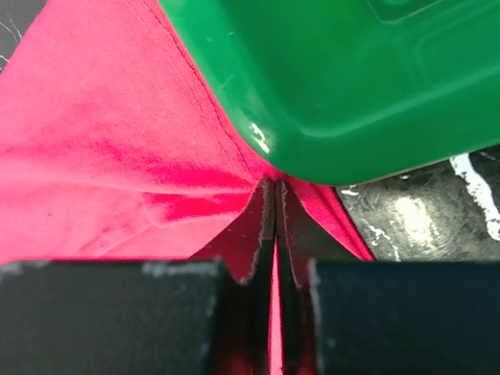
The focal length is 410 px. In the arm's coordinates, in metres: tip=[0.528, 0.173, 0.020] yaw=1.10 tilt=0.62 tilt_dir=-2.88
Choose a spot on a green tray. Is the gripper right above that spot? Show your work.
Green tray: pixel (376, 28)
Going straight down, the gripper lands at: (278, 186)
Gap right in the picture ≈ 0.032 m
Gap up in the picture ≈ 0.060 m
Picture right, in the arm's axes = (cos(yaw), sin(yaw)) = (cos(1.10), sin(1.10)) = (0.454, 0.891)
Picture up, in the arm's axes = (-sin(yaw), cos(yaw)) = (-0.891, 0.454)
Move = gap right × picture right + gap up × picture up = 0.032 × (0.454, 0.891) + 0.060 × (-0.891, 0.454) = (-0.039, 0.056) m
Target = tip + move = (0.528, 0.173) + (-0.039, 0.056) = (0.489, 0.229) m
Length of the move = √((-0.039)² + 0.056²) = 0.068 m
Lined up (within 0.02 m)? 0.068 ≥ 0.02, so no
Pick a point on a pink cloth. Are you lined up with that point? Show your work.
Pink cloth: pixel (100, 148)
Going straight down, the gripper lands at: (278, 186)
Gap right in the picture ≈ -0.079 m
Gap up in the picture ≈ 0.003 m
Picture right, in the arm's axes = (cos(yaw), sin(yaw)) = (cos(1.10), sin(1.10)) = (0.454, 0.891)
Picture up, in the arm's axes = (-sin(yaw), cos(yaw)) = (-0.891, 0.454)
Move = gap right × picture right + gap up × picture up = -0.079 × (0.454, 0.891) + 0.003 × (-0.891, 0.454) = (-0.039, -0.069) m
Target = tip + move = (0.528, 0.173) + (-0.039, -0.069) = (0.489, 0.104) m
Length of the move = √((-0.039)² + (-0.069)²) = 0.079 m
Lined up (within 0.02 m)? 0.079 ≥ 0.02, so no
